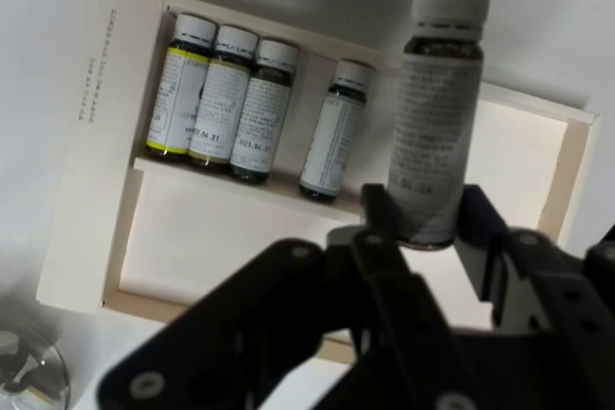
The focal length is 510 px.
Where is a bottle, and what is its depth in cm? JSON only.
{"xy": [437, 118], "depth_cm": 15.5}
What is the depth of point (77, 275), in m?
0.281
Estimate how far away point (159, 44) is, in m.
0.274
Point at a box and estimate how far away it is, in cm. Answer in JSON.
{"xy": [211, 240], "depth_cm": 30.5}
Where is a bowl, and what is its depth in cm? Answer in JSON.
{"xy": [57, 369], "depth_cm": 30.8}
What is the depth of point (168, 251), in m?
0.305
